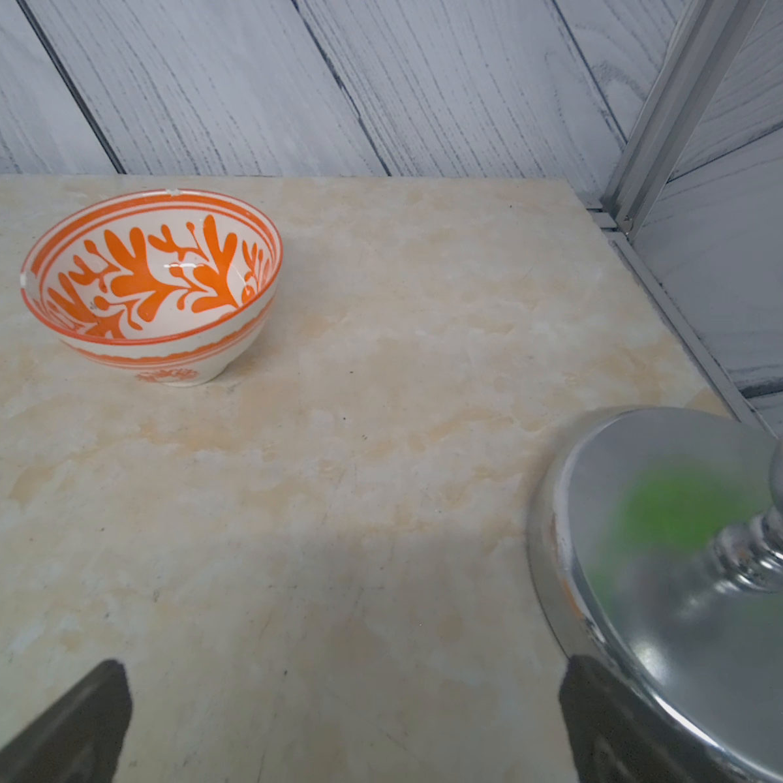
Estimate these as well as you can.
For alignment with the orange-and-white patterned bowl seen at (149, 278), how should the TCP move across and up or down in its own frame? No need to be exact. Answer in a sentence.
Move 11 centimeters left and 4 centimeters up.

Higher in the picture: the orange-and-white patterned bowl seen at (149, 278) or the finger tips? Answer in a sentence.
The orange-and-white patterned bowl seen at (149, 278) is higher in the picture.

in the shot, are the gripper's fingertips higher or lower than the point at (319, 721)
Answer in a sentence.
In the shot, the gripper's fingertips appear higher than the point at (319, 721).

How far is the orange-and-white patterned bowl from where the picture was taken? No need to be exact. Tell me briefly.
Maybe 24 centimeters.

